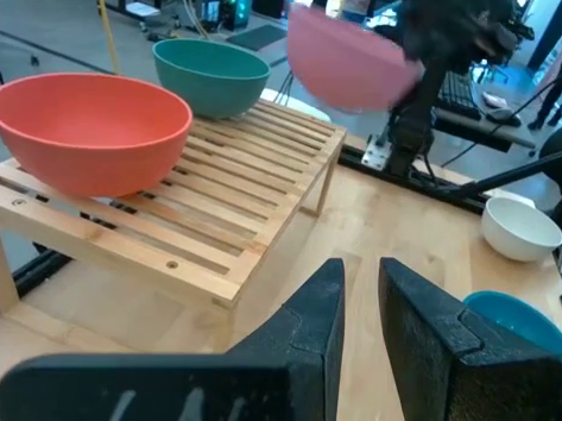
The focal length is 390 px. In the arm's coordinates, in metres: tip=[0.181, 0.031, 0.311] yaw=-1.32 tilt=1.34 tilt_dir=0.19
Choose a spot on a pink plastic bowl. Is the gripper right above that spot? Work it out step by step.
Pink plastic bowl: at (353, 70)
Going straight down, the gripper lands: below the image
Error right in the image ≈ 0.018 m
Error up in the image ≈ 0.316 m
Image right, in the arm's axes = (cos(yaw), sin(yaw)) = (cos(-1.32), sin(-1.32)) = (0.248, -0.969)
Image up, in the arm's axes = (-sin(yaw), cos(yaw)) = (0.969, 0.248)
Move = error right × image right + error up × image up = 0.018 × (0.248, -0.969) + 0.316 × (0.969, 0.248) = (0.311, 0.061) m
Goal = tip + move = (0.181, 0.031) + (0.311, 0.061) = (0.492, 0.092) m
Distance to move = √(0.311² + 0.061²) = 0.317 m
Lined up (within 0.02 m)? 0.317 ≥ 0.02, so no
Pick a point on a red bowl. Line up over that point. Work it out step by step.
Red bowl: at (92, 127)
Going straight down, the gripper lands: below the image
Error right in the image ≈ -0.221 m
Error up in the image ≈ 0.277 m
Image right, in the arm's axes = (cos(yaw), sin(yaw)) = (cos(-1.32), sin(-1.32)) = (0.248, -0.969)
Image up, in the arm's axes = (-sin(yaw), cos(yaw)) = (0.969, 0.248)
Move = error right × image right + error up × image up = -0.221 × (0.248, -0.969) + 0.277 × (0.969, 0.248) = (0.214, 0.283) m
Goal = tip + move = (0.181, 0.031) + (0.214, 0.283) = (0.395, 0.314) m
Distance to move = √(0.214² + 0.283²) = 0.355 m
Lined up before moving (within 0.02 m)? 0.355 ≥ 0.02, so no
